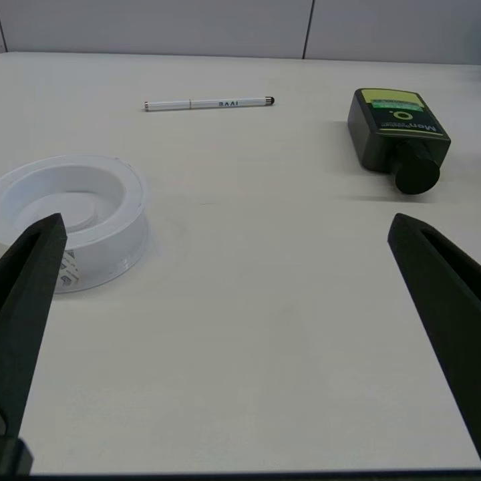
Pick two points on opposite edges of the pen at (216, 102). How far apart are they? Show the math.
Physical size: about 13.9 cm
Endpoints: (144, 106), (273, 100)
Size in pixels = sqrt((273 - 144)^2 + (106 - 100)^2) = 129 px
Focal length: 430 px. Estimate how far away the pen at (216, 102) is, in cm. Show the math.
Distance = focal length * physical size / size in pixels = 430 * 13.9 / 129 = 46.3 cm
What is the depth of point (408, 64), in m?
0.580
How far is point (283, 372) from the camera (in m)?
0.220
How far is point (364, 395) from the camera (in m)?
0.212
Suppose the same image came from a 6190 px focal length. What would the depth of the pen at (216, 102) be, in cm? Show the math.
Distance = focal length * physical size / size in pixels = 6190 * 13.9 / 129 = 667.0 cm
